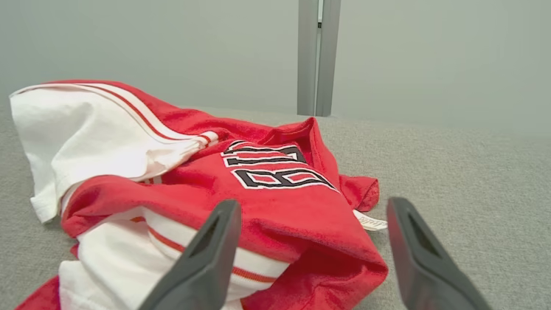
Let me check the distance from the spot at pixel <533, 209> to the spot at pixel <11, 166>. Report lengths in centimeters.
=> Approximately 46.2 centimeters.
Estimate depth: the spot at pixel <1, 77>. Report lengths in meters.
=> Approximately 0.871 meters.
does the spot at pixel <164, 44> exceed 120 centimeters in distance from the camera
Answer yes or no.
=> No.
